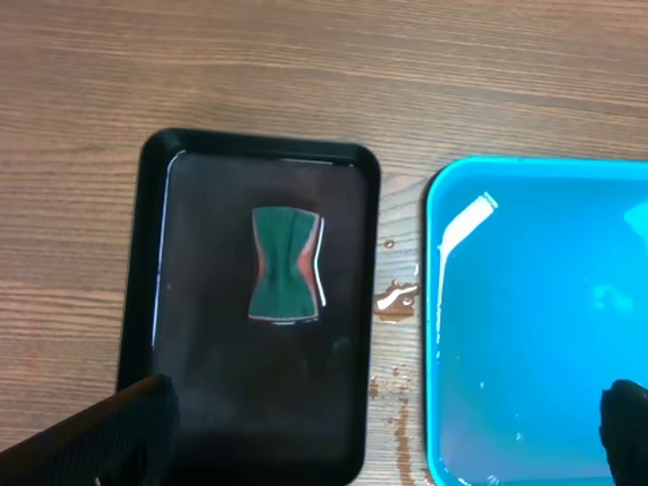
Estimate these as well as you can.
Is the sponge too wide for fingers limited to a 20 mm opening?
yes
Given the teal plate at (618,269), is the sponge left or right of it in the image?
left
